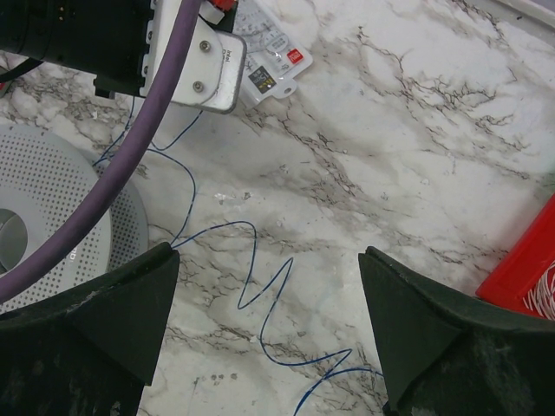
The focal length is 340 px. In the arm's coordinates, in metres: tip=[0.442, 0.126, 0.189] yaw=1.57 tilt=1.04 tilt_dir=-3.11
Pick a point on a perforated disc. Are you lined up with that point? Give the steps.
Perforated disc: at (47, 178)
Where the gripper would land if lowered vertically: (287, 263)
Offset right in the image ≈ -0.192 m
Offset up in the image ≈ 0.071 m
Image right, in the arm's axes = (cos(yaw), sin(yaw)) = (cos(1.57), sin(1.57)) = (0.001, 1.000)
Image up, in the arm's axes = (-sin(yaw), cos(yaw)) = (-1.000, 0.001)
Move = offset right × image right + offset up × image up = -0.192 × (0.001, 1.000) + 0.071 × (-1.000, 0.001) = (-0.071, -0.192) m
New position = tip + move = (0.442, 0.126) + (-0.071, -0.192) = (0.371, -0.066) m
Length of the move = √((-0.071)² + (-0.192)²) = 0.205 m
Lined up (within 0.02 m)? 0.205 ≥ 0.02, so no
